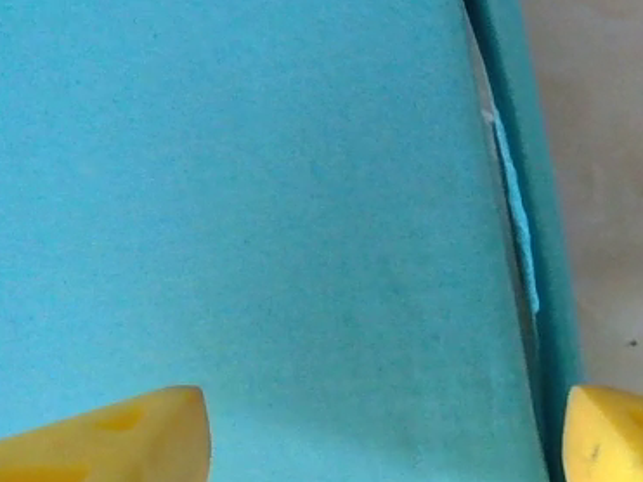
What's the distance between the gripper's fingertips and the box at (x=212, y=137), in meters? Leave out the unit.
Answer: 0.052
